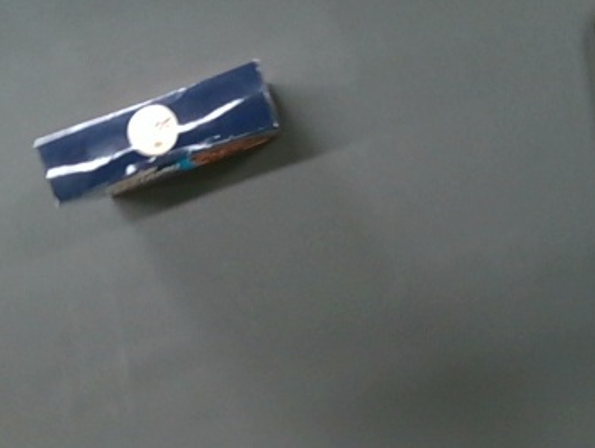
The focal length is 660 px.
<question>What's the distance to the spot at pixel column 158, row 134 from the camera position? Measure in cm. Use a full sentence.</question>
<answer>The camera is 41.7 centimeters from the spot at pixel column 158, row 134.</answer>
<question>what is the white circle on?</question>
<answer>the side of the dark blue box</answer>
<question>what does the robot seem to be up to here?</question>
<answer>maybe picking up a small box</answer>
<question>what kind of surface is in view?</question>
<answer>a plain grey surface</answer>
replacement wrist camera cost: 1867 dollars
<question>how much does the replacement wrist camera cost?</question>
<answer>1867 dollars</answer>
